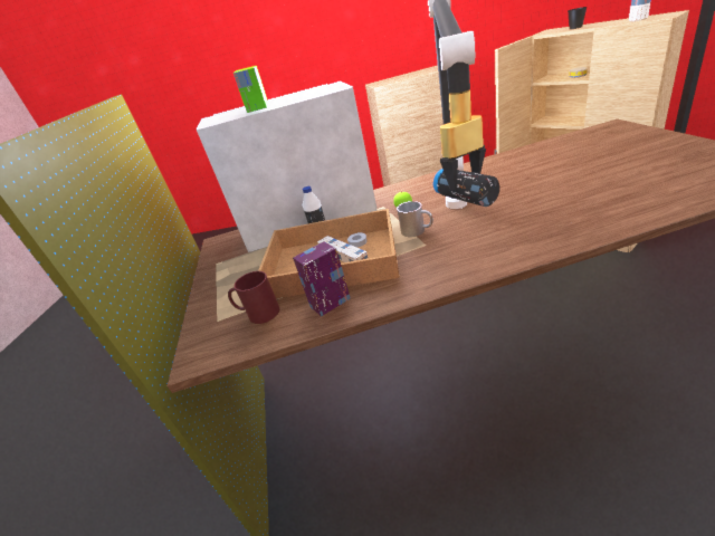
| the jar at (469, 188) z distance from camera | 0.82m |
| distance from camera to the bottle at (312, 207) | 1.33m |
| the spot at pixel (665, 288) depth from viewpoint | 2.00m |
